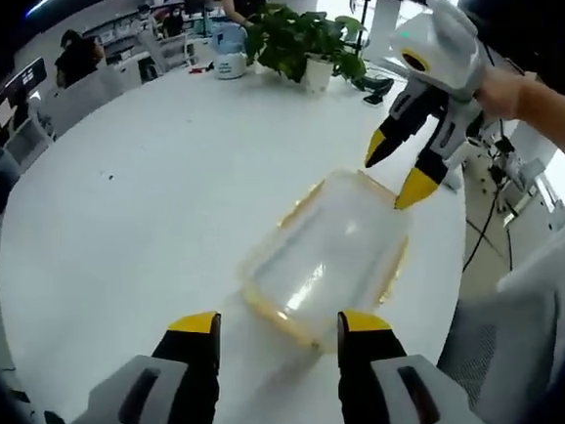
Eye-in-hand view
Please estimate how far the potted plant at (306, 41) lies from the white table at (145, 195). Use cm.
51.3 cm
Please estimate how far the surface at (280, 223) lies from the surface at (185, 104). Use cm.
45.2 cm
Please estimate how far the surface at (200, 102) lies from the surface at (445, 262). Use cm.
64.2 cm
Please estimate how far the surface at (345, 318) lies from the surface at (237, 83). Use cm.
68.4 cm
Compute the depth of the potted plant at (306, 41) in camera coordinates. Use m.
0.399 m
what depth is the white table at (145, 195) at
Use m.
0.270 m
